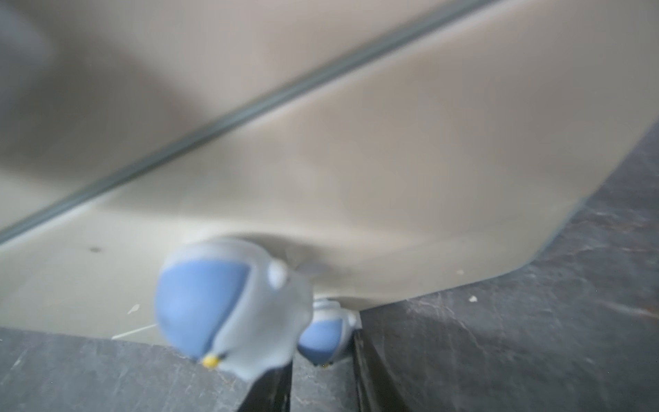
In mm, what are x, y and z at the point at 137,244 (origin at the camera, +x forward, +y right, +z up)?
(44, -37, -7)

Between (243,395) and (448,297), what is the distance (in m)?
0.111

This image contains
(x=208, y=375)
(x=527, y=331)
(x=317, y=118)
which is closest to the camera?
(x=317, y=118)

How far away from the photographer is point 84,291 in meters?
0.053

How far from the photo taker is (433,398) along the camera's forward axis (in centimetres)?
9.3

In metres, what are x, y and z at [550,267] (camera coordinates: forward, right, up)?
(0.102, 0.094, -0.024)

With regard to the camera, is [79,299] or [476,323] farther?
[476,323]

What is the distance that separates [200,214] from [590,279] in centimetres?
14.1

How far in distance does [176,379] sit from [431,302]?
150 millimetres

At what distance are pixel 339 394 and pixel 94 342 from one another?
0.652ft

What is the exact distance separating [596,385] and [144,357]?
227mm

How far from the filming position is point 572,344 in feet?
0.290

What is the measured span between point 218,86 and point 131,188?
0.070ft

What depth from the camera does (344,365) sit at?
0.356ft

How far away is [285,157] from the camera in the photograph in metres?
0.037

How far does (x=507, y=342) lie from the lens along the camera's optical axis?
0.095 m

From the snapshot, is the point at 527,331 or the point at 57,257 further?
the point at 527,331

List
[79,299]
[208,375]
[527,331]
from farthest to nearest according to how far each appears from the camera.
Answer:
1. [208,375]
2. [527,331]
3. [79,299]

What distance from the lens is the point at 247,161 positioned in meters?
0.036

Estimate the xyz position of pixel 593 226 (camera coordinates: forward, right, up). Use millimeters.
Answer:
(104, 115, -8)

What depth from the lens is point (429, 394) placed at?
0.094 m

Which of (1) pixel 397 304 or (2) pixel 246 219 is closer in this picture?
(2) pixel 246 219

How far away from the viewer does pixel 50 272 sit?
4.6 centimetres
